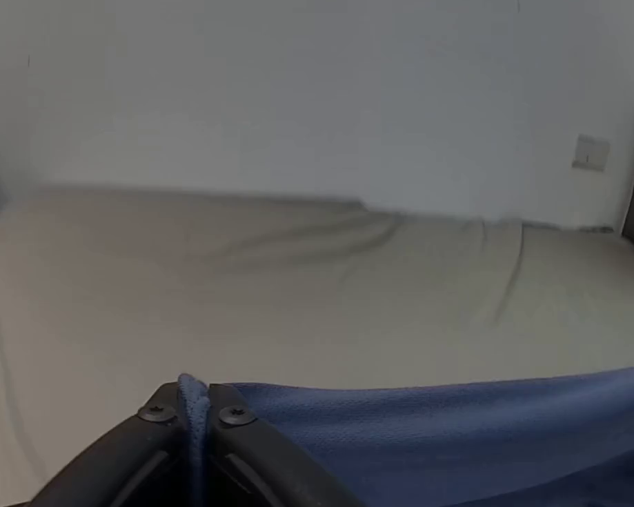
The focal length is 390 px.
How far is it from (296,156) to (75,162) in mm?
637

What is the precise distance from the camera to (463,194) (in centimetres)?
112.6

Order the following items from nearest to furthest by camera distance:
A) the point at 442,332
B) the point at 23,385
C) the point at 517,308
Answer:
the point at 23,385
the point at 442,332
the point at 517,308

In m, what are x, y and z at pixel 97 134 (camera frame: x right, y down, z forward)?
(-0.591, -0.326, 0.922)

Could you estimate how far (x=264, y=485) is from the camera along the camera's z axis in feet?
0.227

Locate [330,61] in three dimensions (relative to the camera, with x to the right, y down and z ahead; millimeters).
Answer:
(53, -474, 914)

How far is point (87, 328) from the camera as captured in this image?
0.496m

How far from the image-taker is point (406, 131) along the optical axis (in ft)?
3.352

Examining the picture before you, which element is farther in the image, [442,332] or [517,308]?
[517,308]

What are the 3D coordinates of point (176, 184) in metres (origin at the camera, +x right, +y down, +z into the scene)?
(-0.382, -0.190, 1.020)

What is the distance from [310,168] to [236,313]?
1.818 ft

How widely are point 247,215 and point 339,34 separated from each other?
0.512 m

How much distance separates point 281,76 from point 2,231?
2.550 ft

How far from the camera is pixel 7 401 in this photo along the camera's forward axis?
0.346 meters

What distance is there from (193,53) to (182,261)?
54.4 centimetres

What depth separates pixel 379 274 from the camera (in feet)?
2.559

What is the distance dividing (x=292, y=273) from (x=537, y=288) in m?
0.548

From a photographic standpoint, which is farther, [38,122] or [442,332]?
[38,122]

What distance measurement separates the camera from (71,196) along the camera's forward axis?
0.908 m

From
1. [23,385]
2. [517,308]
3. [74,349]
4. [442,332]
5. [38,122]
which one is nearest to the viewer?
[23,385]

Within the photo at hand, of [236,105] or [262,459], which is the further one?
[236,105]

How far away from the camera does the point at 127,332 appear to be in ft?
1.678

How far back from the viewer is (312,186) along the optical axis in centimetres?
106.6
